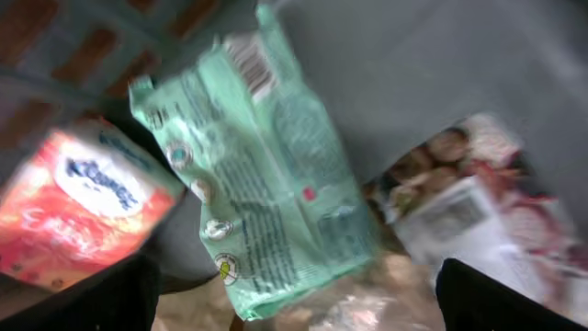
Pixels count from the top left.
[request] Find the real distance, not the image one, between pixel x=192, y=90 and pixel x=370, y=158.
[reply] 0.088 m
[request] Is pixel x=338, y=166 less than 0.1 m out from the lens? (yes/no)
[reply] no
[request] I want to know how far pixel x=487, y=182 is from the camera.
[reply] 0.133 m
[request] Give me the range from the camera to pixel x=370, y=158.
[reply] 0.144 m
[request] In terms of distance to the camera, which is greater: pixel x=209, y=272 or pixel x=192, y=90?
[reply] pixel x=209, y=272
